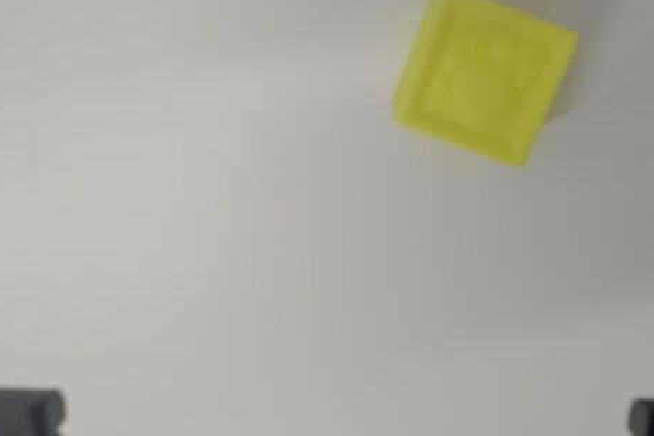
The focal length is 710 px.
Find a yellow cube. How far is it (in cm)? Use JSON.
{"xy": [487, 66], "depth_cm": 27.0}
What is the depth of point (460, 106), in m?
0.28
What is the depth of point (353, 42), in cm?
31.8
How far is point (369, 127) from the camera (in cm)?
32.9
